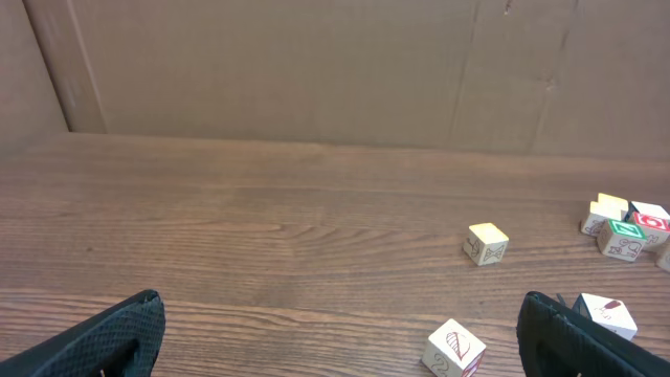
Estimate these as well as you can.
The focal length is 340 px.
Has the point at (581, 190) got more than 100cm of space between it and the camera? True or false?
false

Has the point at (438, 313) got more than 20cm of space between it and the camera? True or false?
true

Has the point at (187, 335) got more than 20cm of space between it and the camera? True or false?
true

Has the point at (493, 276) got more than 20cm of space between it and the camera? True or false?
true

Has the point at (83, 91) got more than 82cm of space between it and the camera? True or false?
false

